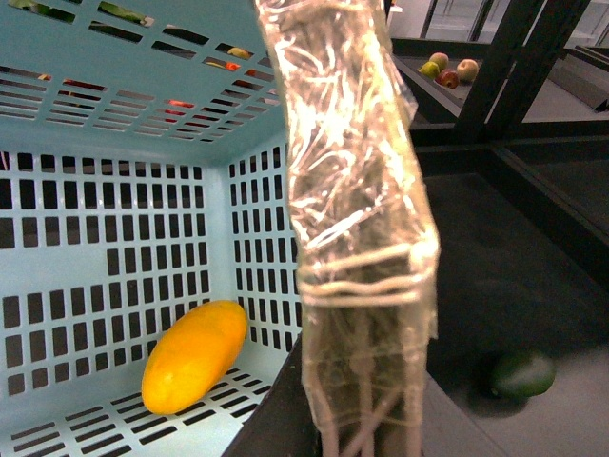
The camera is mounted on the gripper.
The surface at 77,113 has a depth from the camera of 25.0 cm.
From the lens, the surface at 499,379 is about 50.3 cm away.
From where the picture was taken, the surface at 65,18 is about 16.3 cm away.
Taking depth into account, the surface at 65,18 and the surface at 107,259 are 19.4 cm apart.
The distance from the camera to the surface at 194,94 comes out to 23.4 cm.
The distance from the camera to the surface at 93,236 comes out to 30.5 cm.
